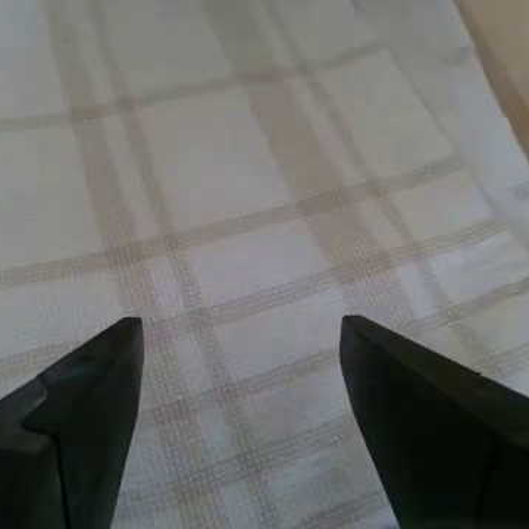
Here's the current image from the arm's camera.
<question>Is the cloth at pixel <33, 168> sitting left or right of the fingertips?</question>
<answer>left</answer>
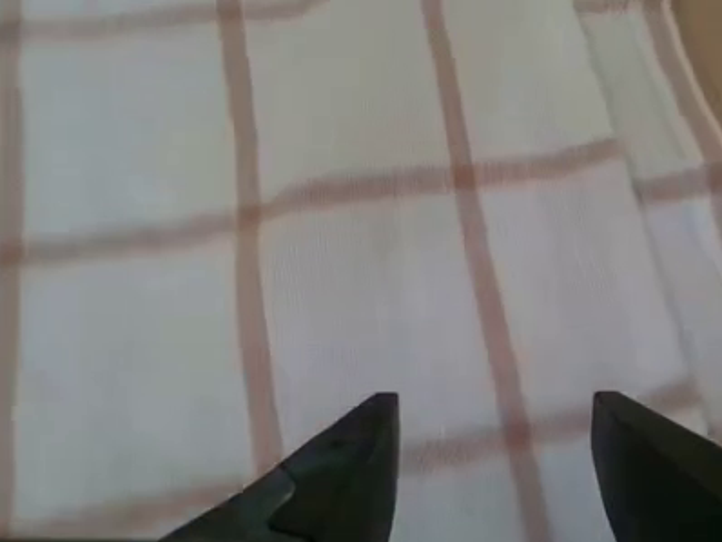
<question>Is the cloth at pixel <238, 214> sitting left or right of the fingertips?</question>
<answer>left</answer>
